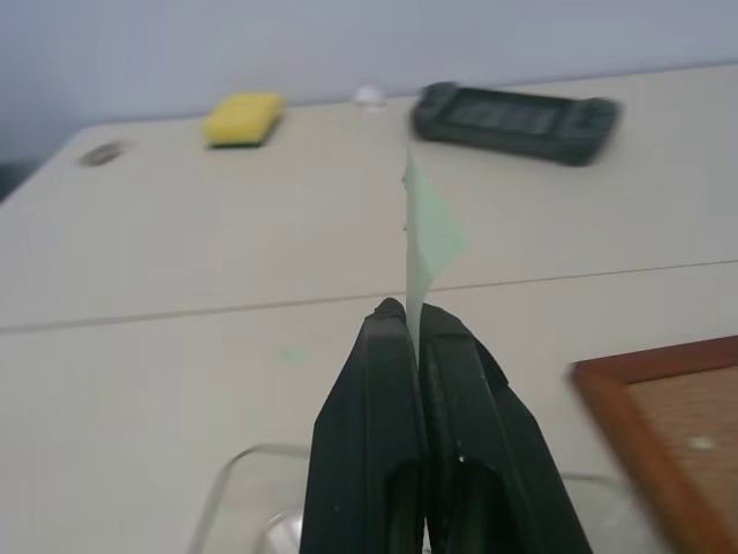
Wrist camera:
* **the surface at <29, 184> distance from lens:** 20.4 inches
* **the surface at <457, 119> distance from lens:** 19.3 inches
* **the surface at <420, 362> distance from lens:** 2.9 inches
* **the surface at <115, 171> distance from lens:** 20.6 inches
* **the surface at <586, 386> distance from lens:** 10.0 inches
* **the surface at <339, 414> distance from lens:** 2.6 inches
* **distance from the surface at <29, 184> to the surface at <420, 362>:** 24.0 inches
